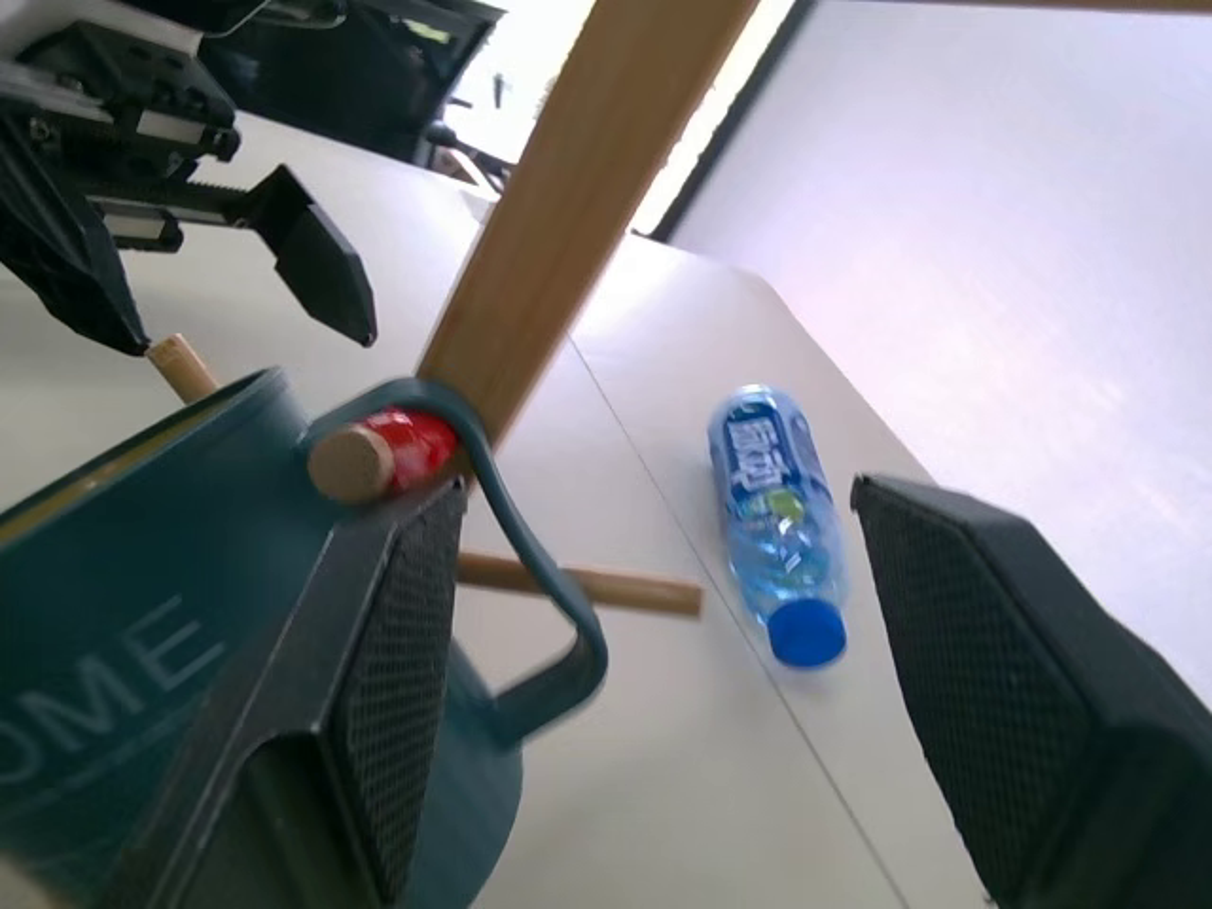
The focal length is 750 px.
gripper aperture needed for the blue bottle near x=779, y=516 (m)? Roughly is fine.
0.06 m.
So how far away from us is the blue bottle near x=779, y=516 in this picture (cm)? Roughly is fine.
42 cm.
